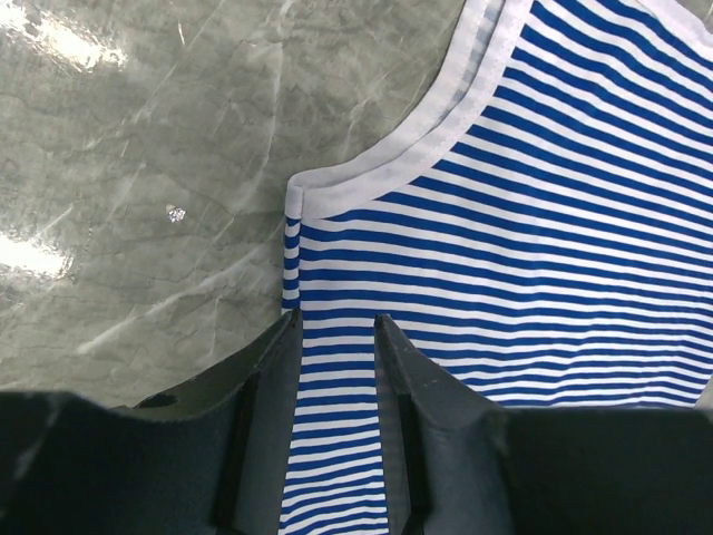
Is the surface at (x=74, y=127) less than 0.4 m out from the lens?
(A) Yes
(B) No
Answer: A
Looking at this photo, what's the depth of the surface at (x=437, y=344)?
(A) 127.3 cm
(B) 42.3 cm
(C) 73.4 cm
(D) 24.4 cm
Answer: D
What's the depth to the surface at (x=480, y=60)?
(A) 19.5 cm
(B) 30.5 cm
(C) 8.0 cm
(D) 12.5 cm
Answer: A
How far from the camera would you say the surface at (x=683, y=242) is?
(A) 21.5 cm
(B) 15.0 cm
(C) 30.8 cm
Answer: C
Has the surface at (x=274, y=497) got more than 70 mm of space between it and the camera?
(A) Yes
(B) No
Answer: A
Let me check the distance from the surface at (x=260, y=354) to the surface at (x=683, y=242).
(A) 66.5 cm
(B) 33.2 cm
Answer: B
